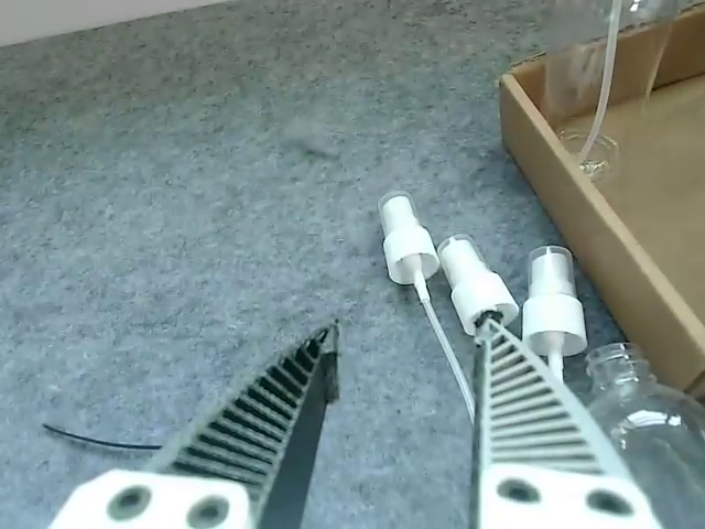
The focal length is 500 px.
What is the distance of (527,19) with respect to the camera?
0.32 metres

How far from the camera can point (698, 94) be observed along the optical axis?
25.2cm

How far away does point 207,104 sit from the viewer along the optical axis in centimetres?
33.7

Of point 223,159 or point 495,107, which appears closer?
point 495,107

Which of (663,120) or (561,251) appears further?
(663,120)

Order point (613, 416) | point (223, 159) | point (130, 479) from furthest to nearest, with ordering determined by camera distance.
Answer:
point (223, 159) > point (613, 416) > point (130, 479)

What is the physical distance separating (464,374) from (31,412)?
0.657 ft

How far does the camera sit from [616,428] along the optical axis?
0.16m

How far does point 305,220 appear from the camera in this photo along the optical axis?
262 millimetres

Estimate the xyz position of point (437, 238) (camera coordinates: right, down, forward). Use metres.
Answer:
(0.041, -0.012, 0.239)

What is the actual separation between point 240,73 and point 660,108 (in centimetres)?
25.8

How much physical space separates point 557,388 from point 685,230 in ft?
0.52

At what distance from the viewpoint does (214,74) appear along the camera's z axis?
1.160 feet

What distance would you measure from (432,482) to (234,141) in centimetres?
22.6

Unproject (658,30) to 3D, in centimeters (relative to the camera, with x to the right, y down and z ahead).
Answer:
(11.0, -8.4, 17.9)

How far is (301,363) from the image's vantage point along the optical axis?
0.12 metres

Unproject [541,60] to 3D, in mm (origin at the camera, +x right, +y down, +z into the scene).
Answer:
(89, -96, 235)

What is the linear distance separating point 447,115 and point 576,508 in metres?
0.24

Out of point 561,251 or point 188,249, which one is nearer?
point 561,251

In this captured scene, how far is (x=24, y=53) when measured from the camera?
1.416ft

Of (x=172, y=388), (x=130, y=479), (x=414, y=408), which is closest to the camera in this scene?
(x=130, y=479)

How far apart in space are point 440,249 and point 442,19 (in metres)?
0.19

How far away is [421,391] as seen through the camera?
0.20 meters
